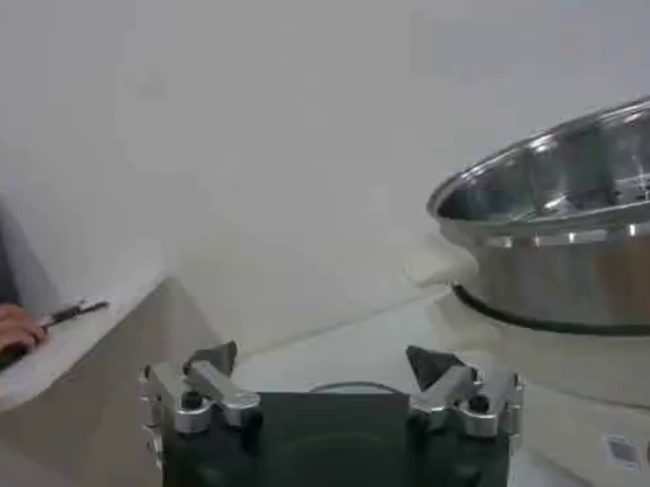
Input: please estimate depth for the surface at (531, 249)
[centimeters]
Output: around 26.0 cm
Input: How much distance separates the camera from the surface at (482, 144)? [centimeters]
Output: around 66.2 cm
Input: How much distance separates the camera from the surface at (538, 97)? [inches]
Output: around 25.1 in
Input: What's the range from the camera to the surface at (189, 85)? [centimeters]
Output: around 68.6 cm
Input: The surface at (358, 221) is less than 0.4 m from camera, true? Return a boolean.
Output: false
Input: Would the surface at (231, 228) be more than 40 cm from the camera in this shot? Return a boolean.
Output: true
